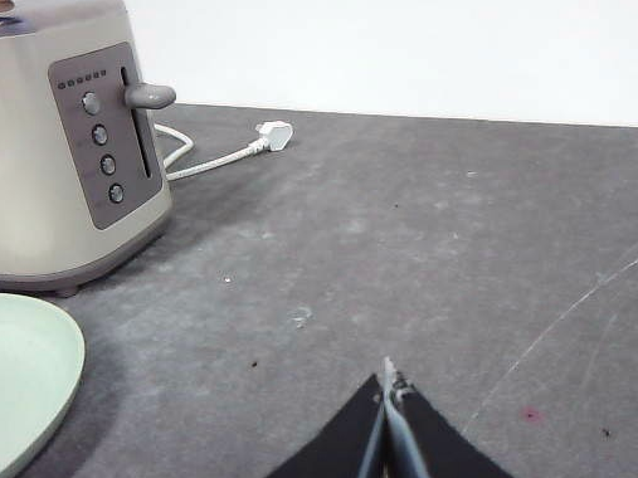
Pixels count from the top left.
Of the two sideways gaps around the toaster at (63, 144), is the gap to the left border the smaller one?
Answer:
yes
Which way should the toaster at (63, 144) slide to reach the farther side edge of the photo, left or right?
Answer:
right
